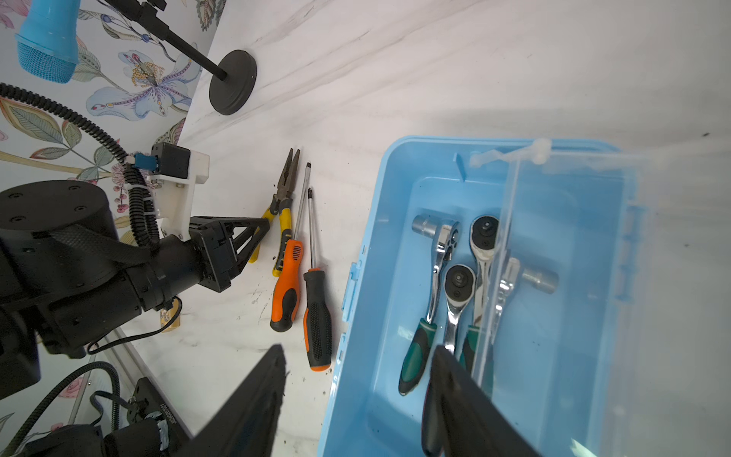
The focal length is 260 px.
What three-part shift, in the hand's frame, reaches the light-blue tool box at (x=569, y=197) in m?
Right: 0.176m / up: 0.007m / forward: 0.129m
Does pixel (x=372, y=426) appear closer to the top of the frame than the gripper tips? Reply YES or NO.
NO
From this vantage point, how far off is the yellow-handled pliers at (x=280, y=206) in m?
0.347m
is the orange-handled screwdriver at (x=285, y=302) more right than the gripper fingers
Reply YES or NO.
NO
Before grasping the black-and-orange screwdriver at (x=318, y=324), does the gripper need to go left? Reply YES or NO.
YES
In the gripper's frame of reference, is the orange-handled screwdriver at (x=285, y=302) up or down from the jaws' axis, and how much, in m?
Down: 0.130m
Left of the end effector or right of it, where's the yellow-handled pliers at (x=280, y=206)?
Left
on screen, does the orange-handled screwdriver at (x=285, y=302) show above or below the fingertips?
Above
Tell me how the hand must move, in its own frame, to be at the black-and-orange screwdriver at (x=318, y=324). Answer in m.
Left: 0.037m / down: 0.130m / forward: 0.133m
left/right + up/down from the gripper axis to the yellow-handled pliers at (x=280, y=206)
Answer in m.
Left: 0.098m / down: 0.058m
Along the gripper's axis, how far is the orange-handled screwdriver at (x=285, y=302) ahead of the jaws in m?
0.163m
